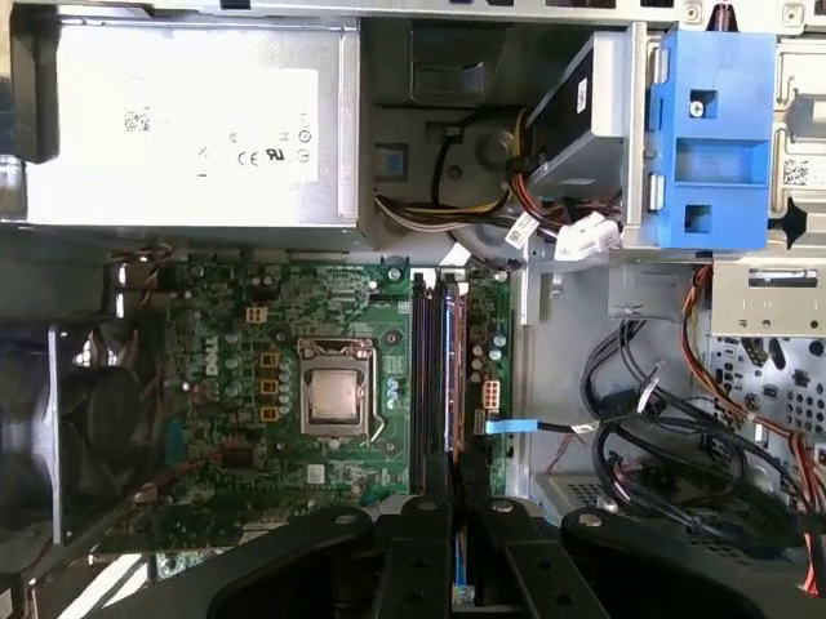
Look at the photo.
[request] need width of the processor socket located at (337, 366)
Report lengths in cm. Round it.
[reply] Approximately 5 centimetres
